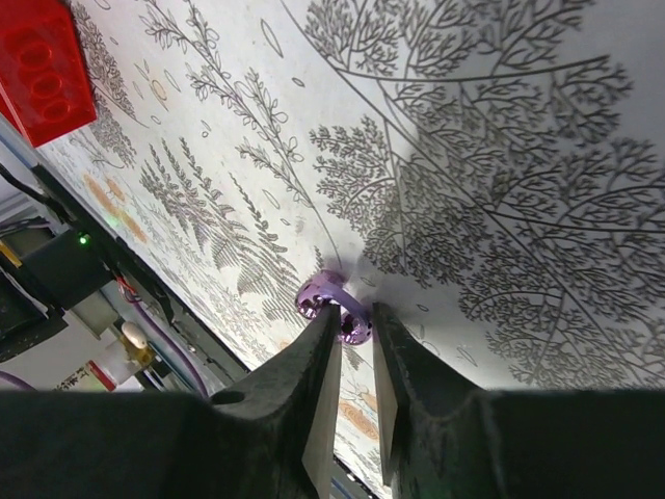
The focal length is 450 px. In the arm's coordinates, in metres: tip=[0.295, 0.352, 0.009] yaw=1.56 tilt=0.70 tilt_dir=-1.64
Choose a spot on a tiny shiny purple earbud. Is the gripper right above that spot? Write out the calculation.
Tiny shiny purple earbud: at (323, 291)
Spot straight below the gripper: (357, 309)
Offset right in the image ≈ -0.012 m
Offset up in the image ≈ 0.003 m
Image right, in the arm's axes = (cos(yaw), sin(yaw)) = (cos(1.56), sin(1.56)) = (0.011, 1.000)
Image up, in the arm's axes = (-sin(yaw), cos(yaw)) = (-1.000, 0.011)
Move = offset right × image right + offset up × image up = -0.012 × (0.011, 1.000) + 0.003 × (-1.000, 0.011) = (-0.003, -0.012) m
New position = tip + move = (0.295, 0.352) + (-0.003, -0.012) = (0.292, 0.340) m
Length of the move = √((-0.003)² + (-0.012)²) = 0.012 m
Lined up (within 0.02 m)? 0.012 < 0.02, so yes
